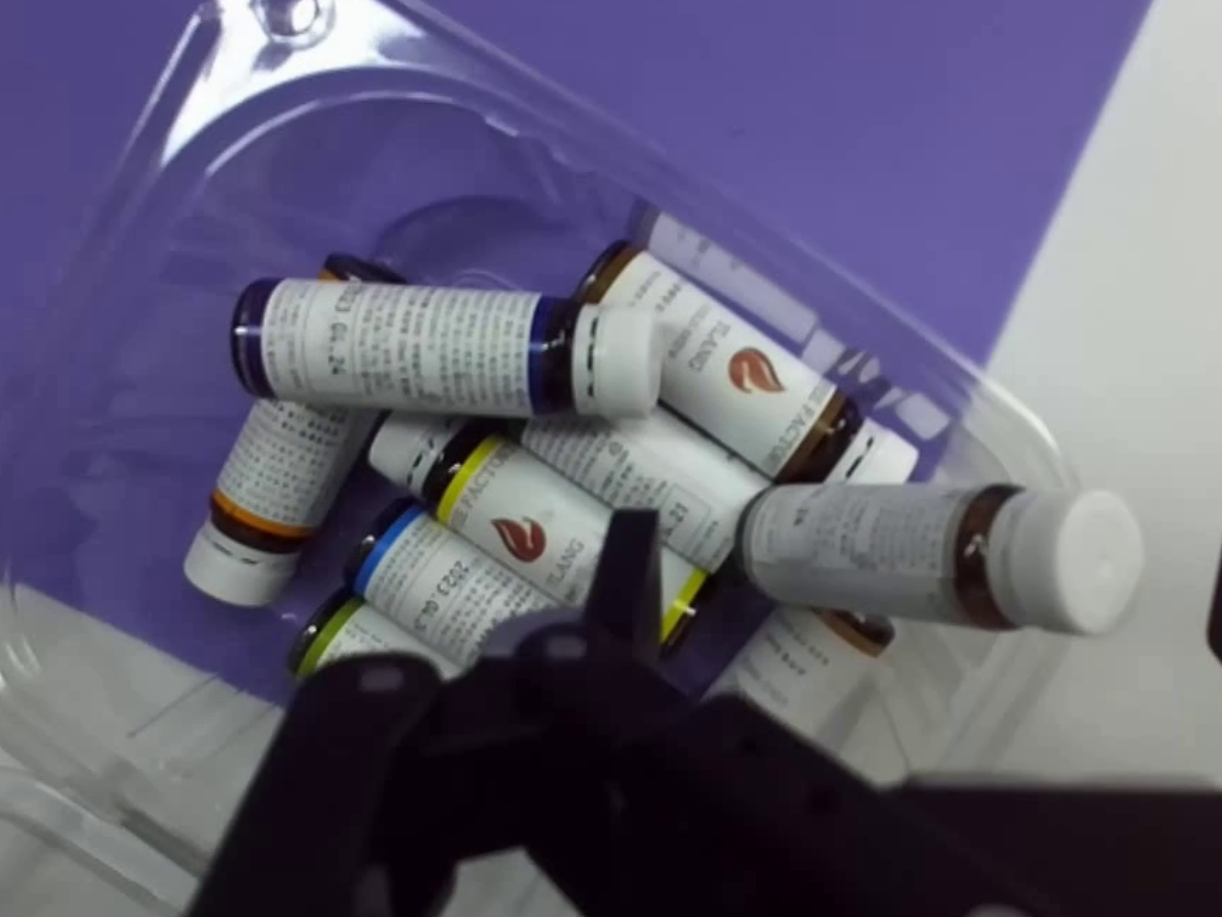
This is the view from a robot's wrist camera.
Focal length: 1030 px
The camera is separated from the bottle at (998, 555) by 16 centimetres.
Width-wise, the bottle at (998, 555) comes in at 2 centimetres.
